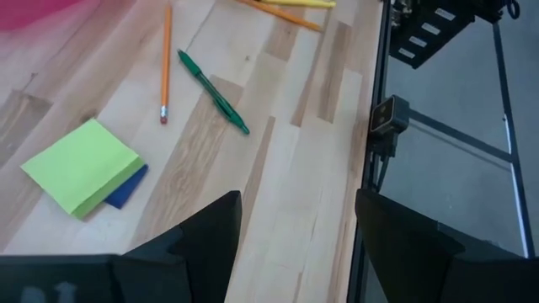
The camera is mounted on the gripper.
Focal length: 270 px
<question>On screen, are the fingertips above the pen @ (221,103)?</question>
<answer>No.</answer>
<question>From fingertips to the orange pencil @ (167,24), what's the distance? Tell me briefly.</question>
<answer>The orange pencil @ (167,24) lies roughly 35.8 centimeters from the fingertips.</answer>
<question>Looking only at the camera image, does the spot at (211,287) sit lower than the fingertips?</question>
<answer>Yes.</answer>
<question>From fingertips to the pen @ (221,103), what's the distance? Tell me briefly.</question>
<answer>The pen @ (221,103) lies roughly 25.6 centimeters from the fingertips.</answer>
